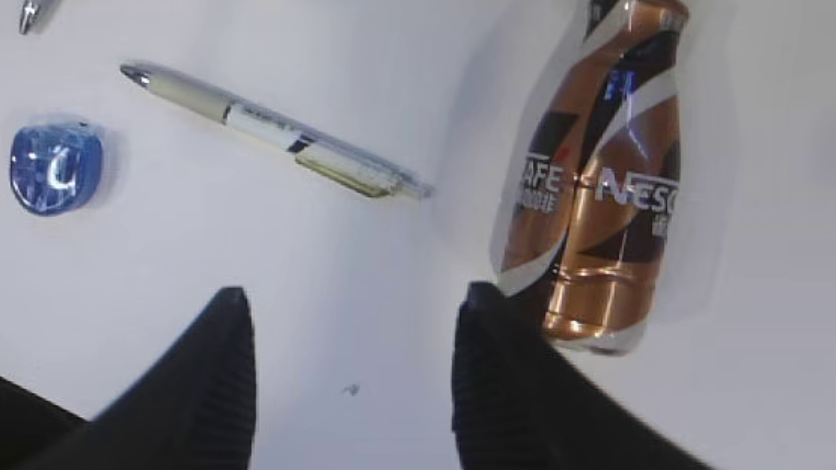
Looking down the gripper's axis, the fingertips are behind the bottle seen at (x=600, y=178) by 0.14 meters.
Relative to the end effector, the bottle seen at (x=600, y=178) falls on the right.
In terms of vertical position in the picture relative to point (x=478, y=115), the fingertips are further down.
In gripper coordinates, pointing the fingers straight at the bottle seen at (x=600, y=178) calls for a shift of 0.09 meters to the right and 0.05 meters down.
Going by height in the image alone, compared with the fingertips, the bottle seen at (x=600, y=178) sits higher.
